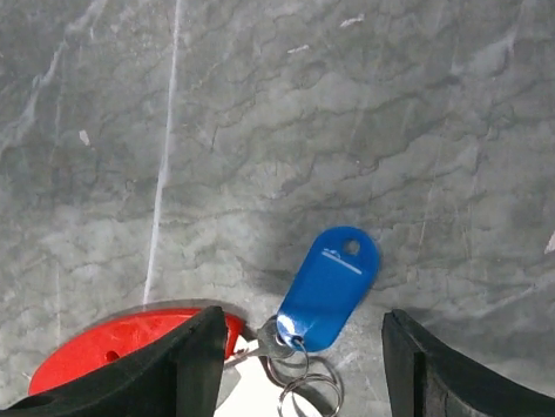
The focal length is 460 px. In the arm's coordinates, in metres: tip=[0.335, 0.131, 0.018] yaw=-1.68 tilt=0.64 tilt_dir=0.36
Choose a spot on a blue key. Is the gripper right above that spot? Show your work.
Blue key: at (334, 276)
Spot straight below the gripper: (316, 308)
Gap right in the image ~ 0.006 m
Gap up in the image ~ 0.012 m
Image right, in the arm's axes = (cos(yaw), sin(yaw)) = (cos(-1.68), sin(-1.68)) = (-0.109, -0.994)
Image up, in the arm's axes = (-sin(yaw), cos(yaw)) = (0.994, -0.109)
Move = gap right * image right + gap up * image up = 0.006 * (-0.109, -0.994) + 0.012 * (0.994, -0.109) = (0.011, -0.007) m
New position = tip + move = (0.335, 0.131) + (0.011, -0.007) = (0.346, 0.124) m
Distance to move = sqrt(0.011**2 + (-0.007)**2) = 0.013 m
Lined up (within 0.02 m)? 0.013 < 0.02, so yes
